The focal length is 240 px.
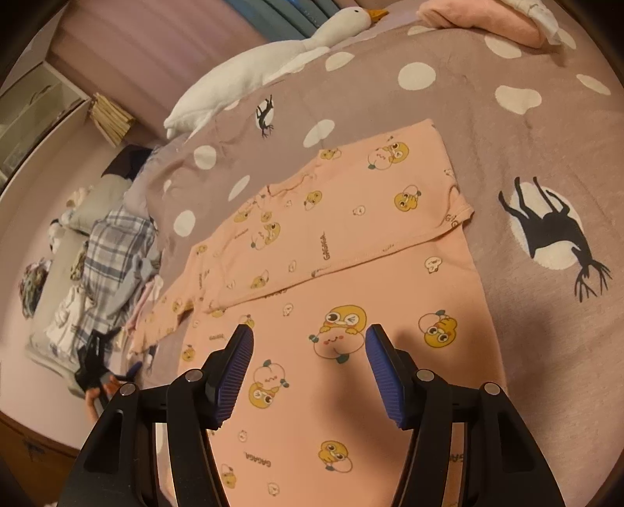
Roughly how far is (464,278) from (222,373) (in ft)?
0.467

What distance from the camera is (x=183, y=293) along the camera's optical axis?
0.398 meters

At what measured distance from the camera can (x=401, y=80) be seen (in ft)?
0.925

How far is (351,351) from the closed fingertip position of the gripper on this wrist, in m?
0.046

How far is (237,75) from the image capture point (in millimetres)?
493

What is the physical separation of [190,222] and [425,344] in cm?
58.1

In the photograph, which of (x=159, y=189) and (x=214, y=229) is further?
(x=159, y=189)

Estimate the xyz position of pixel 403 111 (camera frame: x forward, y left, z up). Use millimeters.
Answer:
(260, -126, 213)

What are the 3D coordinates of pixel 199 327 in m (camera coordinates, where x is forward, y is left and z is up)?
(0.298, 0.153, -0.081)

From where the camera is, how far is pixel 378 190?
0.712 ft

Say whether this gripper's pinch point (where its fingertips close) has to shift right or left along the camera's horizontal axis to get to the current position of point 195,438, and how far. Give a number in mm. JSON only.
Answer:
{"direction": "left", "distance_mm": 33}

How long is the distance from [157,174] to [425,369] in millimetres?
787

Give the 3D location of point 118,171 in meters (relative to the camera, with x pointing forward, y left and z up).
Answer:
(1.008, 1.153, 0.575)

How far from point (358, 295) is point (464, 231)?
0.094 m

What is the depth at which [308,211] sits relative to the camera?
271mm

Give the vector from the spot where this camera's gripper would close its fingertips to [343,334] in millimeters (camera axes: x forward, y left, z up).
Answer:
(42, -22, -12)

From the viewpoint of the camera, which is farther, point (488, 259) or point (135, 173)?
point (135, 173)

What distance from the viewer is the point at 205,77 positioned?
51.9 cm

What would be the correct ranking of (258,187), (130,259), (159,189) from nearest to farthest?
(258,187)
(159,189)
(130,259)

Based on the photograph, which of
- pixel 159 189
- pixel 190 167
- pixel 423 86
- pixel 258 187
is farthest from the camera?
pixel 159 189

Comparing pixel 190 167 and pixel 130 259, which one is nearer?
pixel 190 167

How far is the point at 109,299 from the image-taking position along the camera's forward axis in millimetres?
665

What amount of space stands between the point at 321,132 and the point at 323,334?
33.5 centimetres

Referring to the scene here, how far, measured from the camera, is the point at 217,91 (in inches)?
20.11

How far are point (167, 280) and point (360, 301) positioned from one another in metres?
0.494

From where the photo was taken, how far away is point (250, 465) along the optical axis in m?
0.152

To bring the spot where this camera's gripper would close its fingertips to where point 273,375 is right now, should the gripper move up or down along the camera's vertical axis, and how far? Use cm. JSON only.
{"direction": "down", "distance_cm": 5.5}
